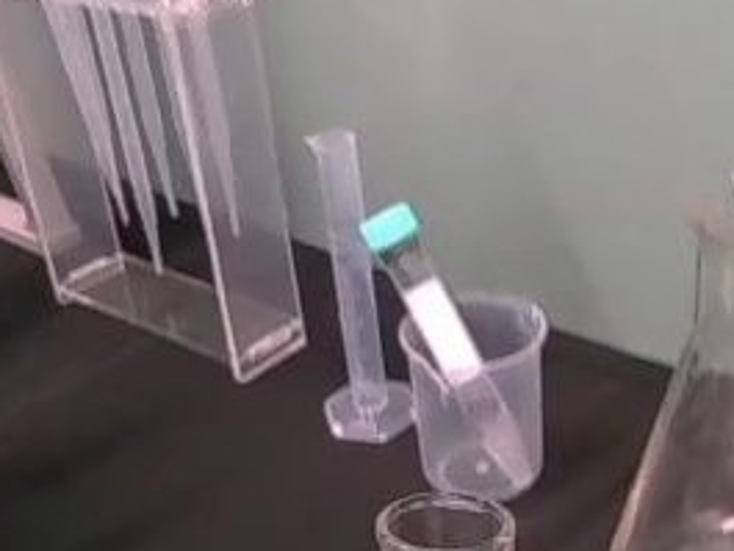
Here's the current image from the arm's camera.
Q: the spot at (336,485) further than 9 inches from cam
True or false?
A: True
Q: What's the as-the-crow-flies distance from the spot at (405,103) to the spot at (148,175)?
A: 412 millimetres
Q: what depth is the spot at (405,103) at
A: 941 millimetres
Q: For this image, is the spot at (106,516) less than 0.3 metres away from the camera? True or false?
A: False
